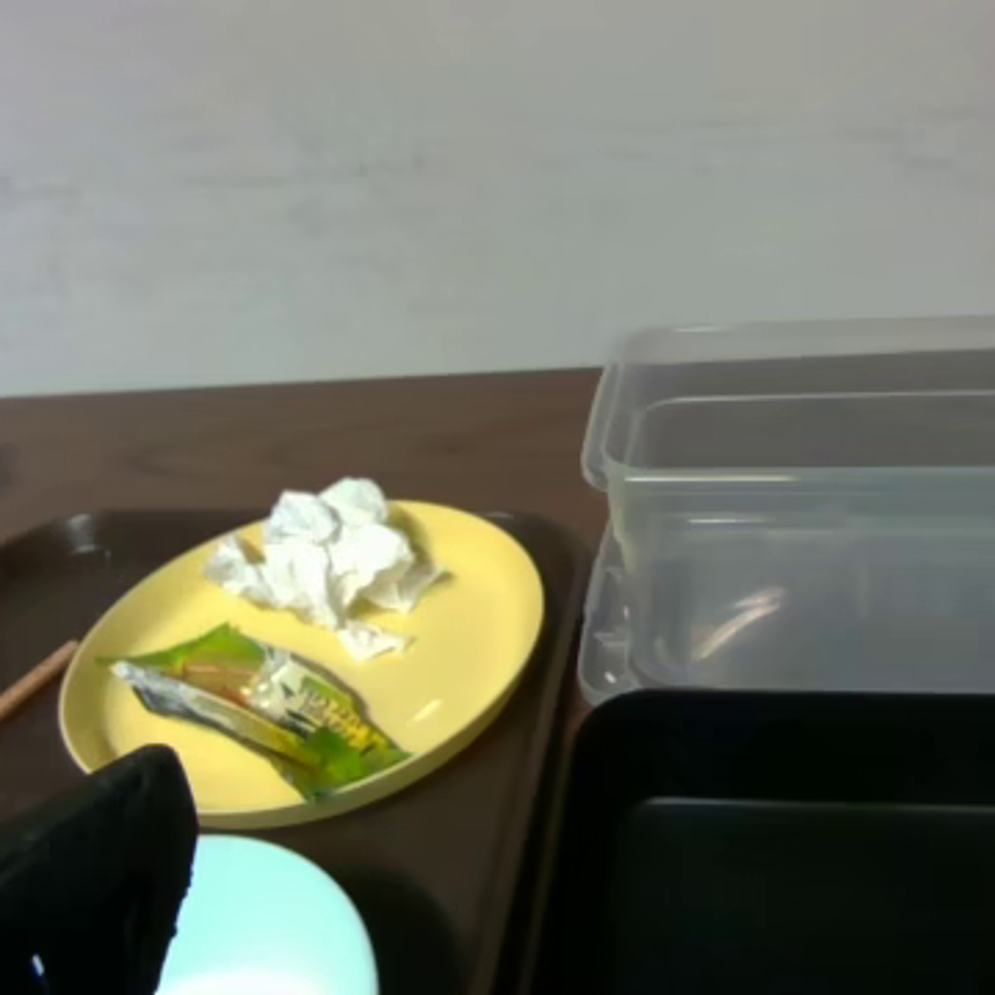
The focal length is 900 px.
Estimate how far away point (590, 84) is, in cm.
53.0
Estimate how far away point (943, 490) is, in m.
0.314
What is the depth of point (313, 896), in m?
0.232
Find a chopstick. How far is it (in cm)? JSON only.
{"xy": [31, 681], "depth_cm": 36.1}
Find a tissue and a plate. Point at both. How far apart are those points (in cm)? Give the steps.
Tissue: pixel (333, 556), depth ≈ 37.3 cm
Plate: pixel (438, 686), depth ≈ 34.7 cm
Offset across the image ≈ 6.9 cm
Depth offset = 37.3 − 34.7 = 2.6 cm
Straight-line distance = √(offset across the image² + depth offset²) = √(6.9² + 2.6²) = 7.4 cm
